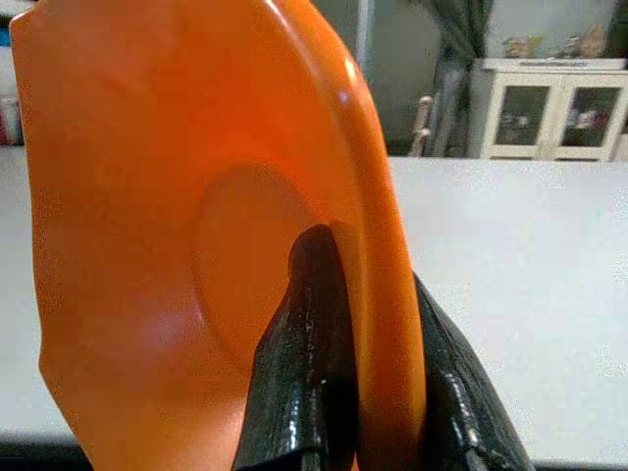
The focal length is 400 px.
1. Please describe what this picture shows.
A gripper with dark, glossy fingers holds an orange dish by its rim above a white surface, with a pale glass-doored cabinet in the background.
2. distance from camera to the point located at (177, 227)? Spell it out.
six inches
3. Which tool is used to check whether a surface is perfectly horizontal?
A spirit level
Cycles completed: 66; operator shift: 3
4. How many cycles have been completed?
A total of 66 cycles have been completed.
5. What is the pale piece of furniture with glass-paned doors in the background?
A cabinet
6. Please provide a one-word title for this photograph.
Grasp
